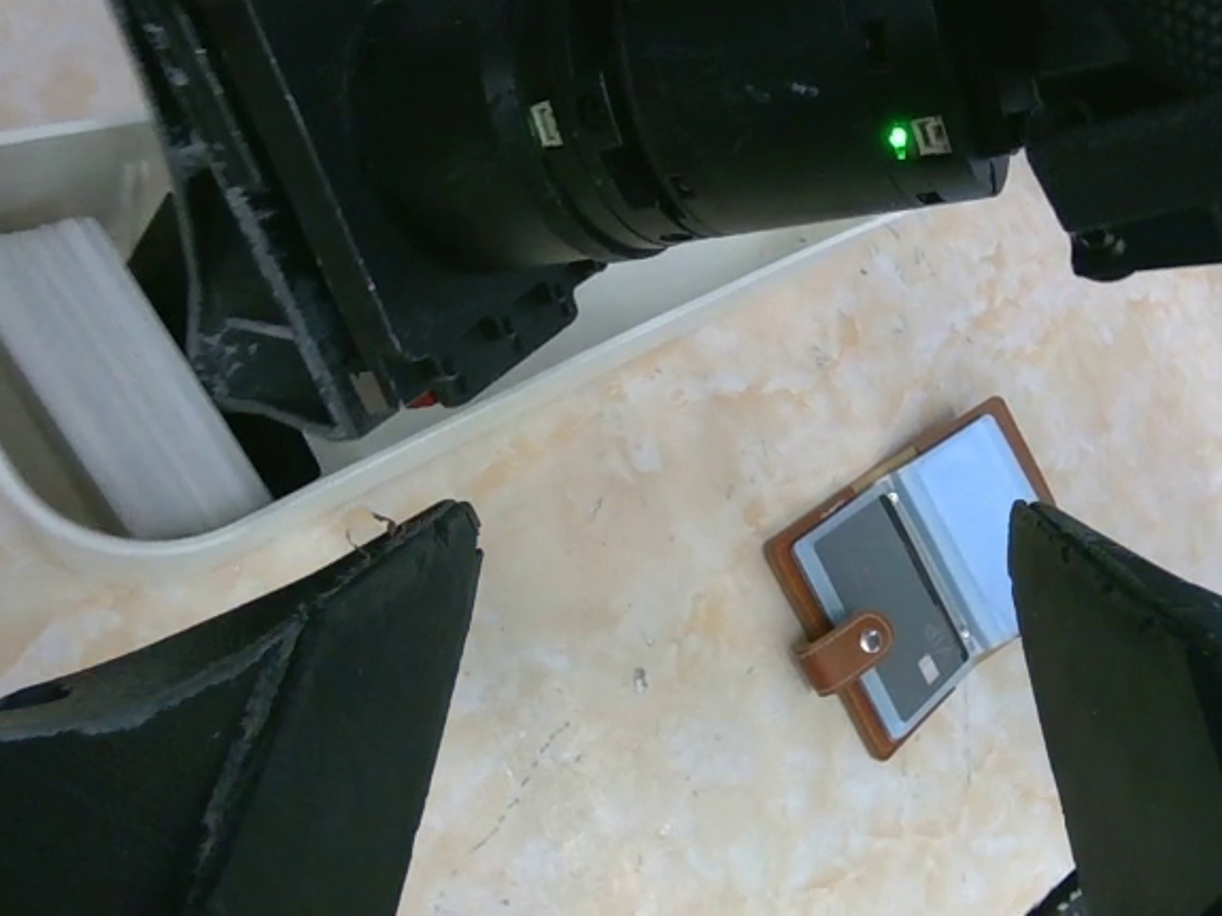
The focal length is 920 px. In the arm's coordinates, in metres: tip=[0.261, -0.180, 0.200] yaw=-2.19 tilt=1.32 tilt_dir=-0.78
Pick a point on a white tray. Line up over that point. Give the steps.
White tray: at (13, 181)
Where the gripper would land: (432, 659)
Gap right in the picture ≈ -0.130 m
Gap up in the picture ≈ 0.094 m
Picture right, in the arm's axes = (cos(yaw), sin(yaw)) = (cos(-2.19), sin(-2.19)) = (-0.580, -0.814)
Picture up, in the arm's axes = (-sin(yaw), cos(yaw)) = (0.814, -0.580)
Move = gap right · picture right + gap up · picture up = -0.130 · (-0.580, -0.814) + 0.094 · (0.814, -0.580) = (0.152, 0.051) m
New position = tip + move = (0.261, -0.180) + (0.152, 0.051) = (0.413, -0.129) m
Length of the move = √(0.152² + 0.051²) = 0.160 m
Already lined up (within 0.02 m)? 0.160 ≥ 0.02, so no
